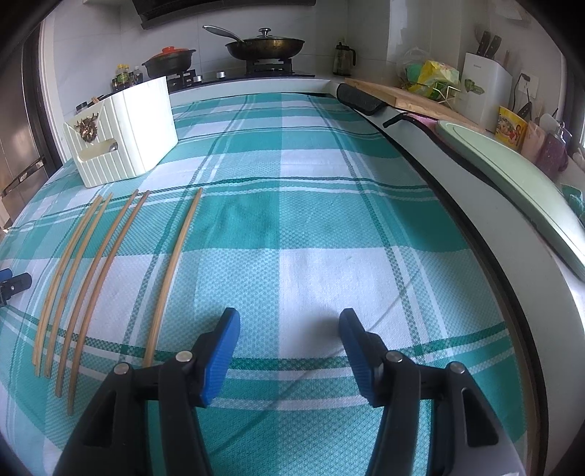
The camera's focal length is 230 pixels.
proximity winner the spot at (397, 316) vs the holder at (124, 136):
spot at (397, 316)
proximity winner the spot at (448, 218) vs the spot at (176, 112):
spot at (448, 218)
proximity winner the spot at (245, 137) vs the spot at (218, 193):
spot at (218, 193)
proximity winner the spot at (407, 190) vs the spot at (276, 225):
spot at (276, 225)
dist the spot at (245, 137) to the holder at (124, 136) (cm):
18.0
distance the spot at (276, 225) to the spot at (176, 112) (cm):
59.4
